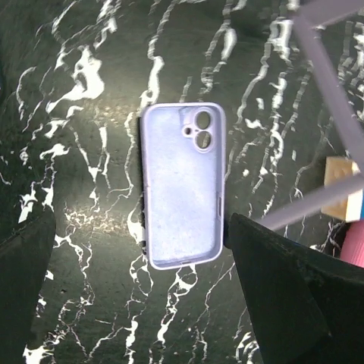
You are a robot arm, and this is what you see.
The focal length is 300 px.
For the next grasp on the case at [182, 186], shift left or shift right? I'm going with right.
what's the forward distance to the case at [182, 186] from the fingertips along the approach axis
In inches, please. Estimated 4 inches.
